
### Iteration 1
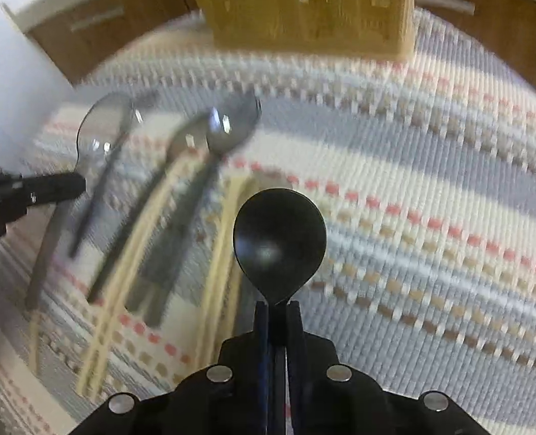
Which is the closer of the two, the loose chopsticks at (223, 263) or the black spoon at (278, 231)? black spoon
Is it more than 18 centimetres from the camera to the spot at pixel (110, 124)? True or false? True.
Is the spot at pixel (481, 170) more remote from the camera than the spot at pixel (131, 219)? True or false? False.

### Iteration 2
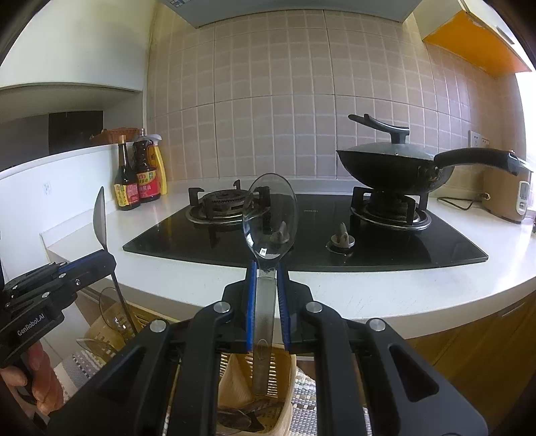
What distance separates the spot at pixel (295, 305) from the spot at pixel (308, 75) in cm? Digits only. 76.5
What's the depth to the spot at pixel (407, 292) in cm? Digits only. 20.2

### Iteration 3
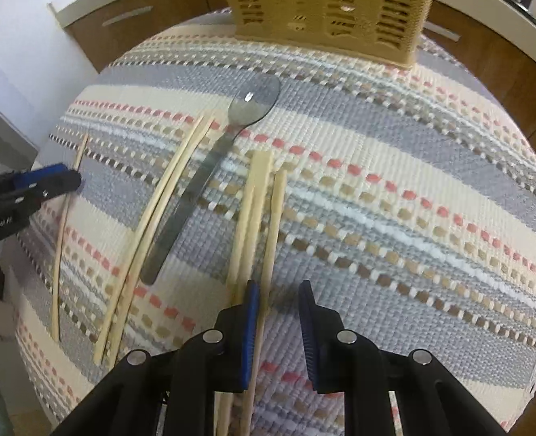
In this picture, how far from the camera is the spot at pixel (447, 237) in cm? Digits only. 12.4
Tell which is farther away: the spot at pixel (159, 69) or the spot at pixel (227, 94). spot at pixel (159, 69)
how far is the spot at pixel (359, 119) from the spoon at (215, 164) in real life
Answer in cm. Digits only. 10.5
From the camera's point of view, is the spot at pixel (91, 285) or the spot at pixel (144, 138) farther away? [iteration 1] spot at pixel (144, 138)

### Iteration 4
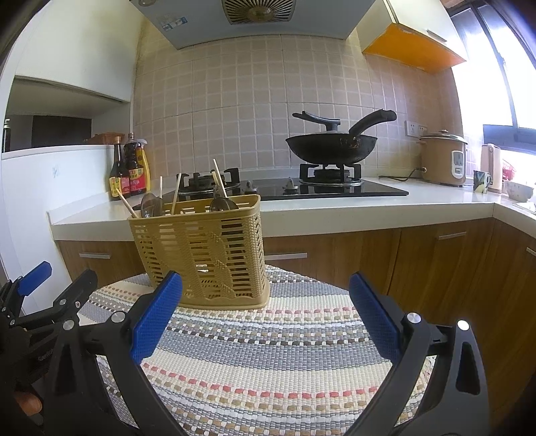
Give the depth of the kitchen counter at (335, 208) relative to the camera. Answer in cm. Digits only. 35.8
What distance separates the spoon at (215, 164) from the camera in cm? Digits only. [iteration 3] 15.9
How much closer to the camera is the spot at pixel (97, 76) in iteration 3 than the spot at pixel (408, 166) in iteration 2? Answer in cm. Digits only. 5.2
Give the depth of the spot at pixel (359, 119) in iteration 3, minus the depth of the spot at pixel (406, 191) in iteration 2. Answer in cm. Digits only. -19.2
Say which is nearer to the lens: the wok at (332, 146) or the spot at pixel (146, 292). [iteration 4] spot at pixel (146, 292)
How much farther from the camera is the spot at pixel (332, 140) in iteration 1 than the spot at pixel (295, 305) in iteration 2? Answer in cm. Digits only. 11.7
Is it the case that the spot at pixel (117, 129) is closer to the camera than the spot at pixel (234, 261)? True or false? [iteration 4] False.
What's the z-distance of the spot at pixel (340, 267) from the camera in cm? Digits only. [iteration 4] 41.7
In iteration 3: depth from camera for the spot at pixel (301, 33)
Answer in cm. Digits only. 18.3
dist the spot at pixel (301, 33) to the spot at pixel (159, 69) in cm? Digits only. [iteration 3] 15.0
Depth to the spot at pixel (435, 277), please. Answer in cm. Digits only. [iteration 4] 43.1
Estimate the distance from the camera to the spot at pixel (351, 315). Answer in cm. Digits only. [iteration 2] 18.8
